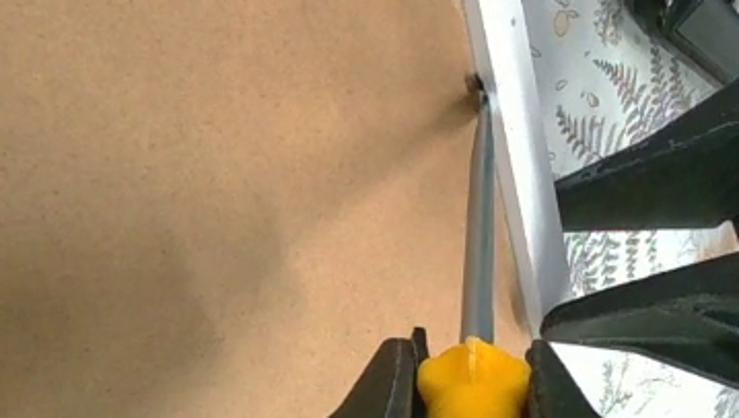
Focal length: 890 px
Measure how much further back the spot at pixel (441, 11) is relative to the spot at pixel (178, 110).
Approx. 2.0 inches

Which is nearer in depth, the spot at pixel (243, 287) or the spot at pixel (493, 128)?
The spot at pixel (243, 287)

In the actual world, the spot at pixel (243, 287) is how far from the spot at pixel (116, 369)?
Approx. 1.1 inches

Could you tell me how far apart the spot at pixel (178, 110) and the spot at pixel (441, 11) really are?
Approx. 2.9 inches

Find the depth of the spot at pixel (116, 369).
Approx. 5.7 inches

Could you estimate how far the spot at pixel (237, 11) is from the camera?
Approx. 6.1 inches

